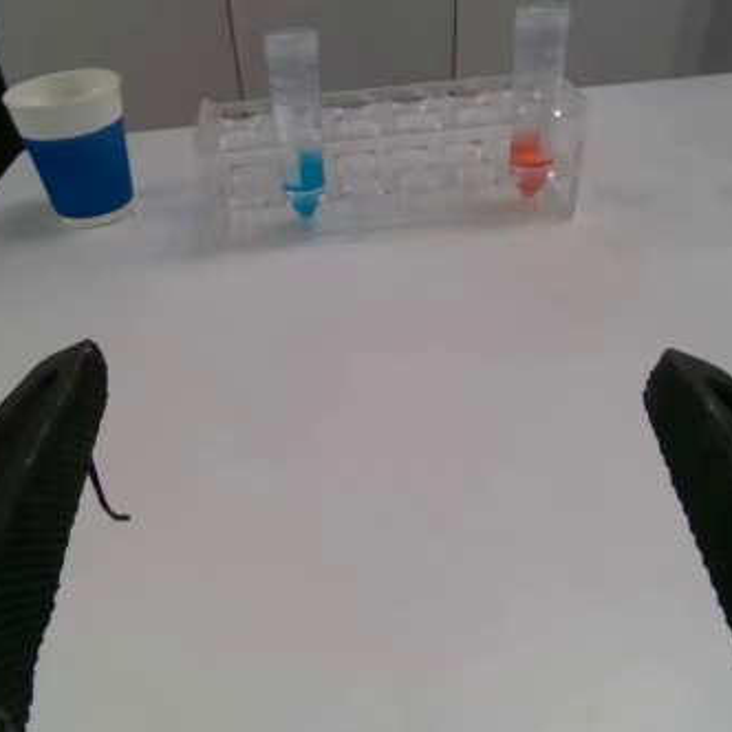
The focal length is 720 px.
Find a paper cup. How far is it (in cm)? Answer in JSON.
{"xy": [65, 106], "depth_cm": 44.8}
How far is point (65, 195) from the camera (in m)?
0.492
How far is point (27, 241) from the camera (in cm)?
50.5
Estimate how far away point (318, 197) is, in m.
0.456
